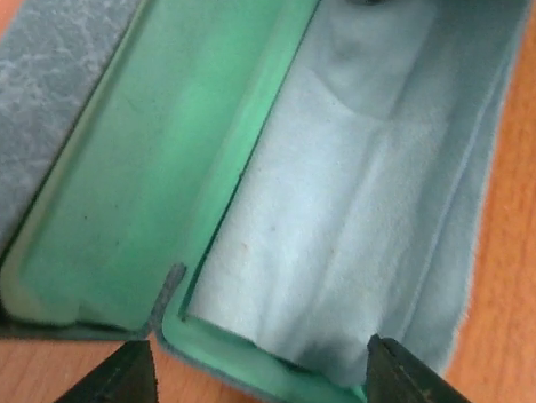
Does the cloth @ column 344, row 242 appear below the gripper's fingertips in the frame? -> no
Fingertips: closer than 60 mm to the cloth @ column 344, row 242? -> yes
